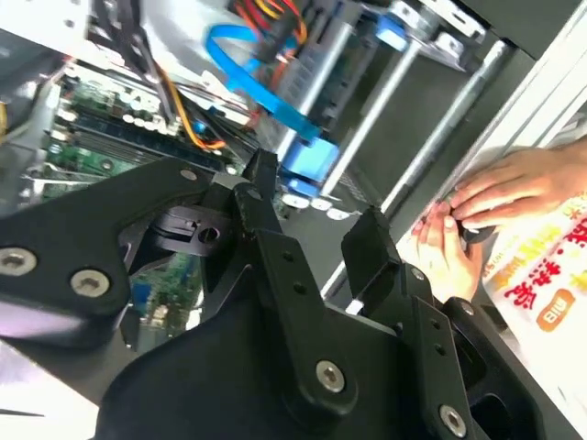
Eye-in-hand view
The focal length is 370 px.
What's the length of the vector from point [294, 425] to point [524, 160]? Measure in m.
About 0.49 m
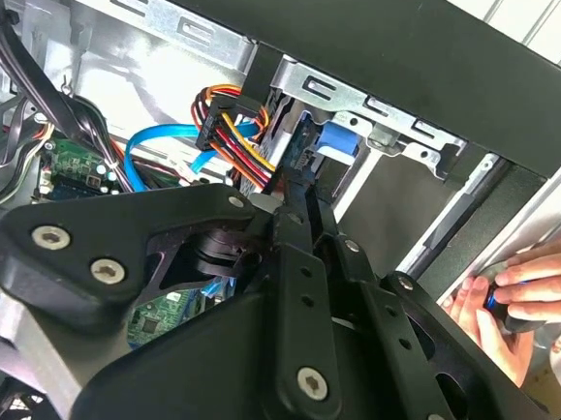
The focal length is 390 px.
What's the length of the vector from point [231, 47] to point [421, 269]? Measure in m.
About 0.13 m
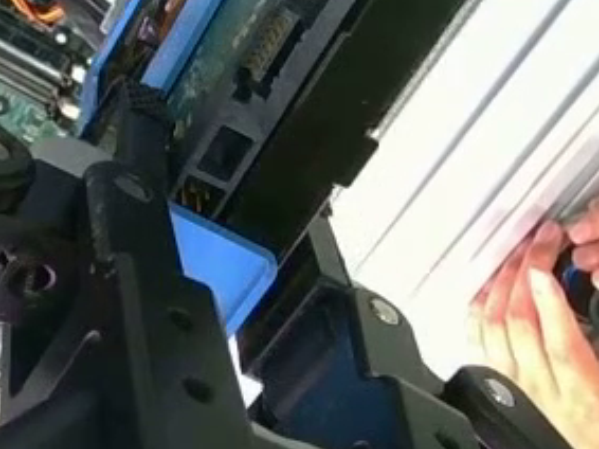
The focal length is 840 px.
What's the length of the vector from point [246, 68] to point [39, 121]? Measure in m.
About 0.35 m
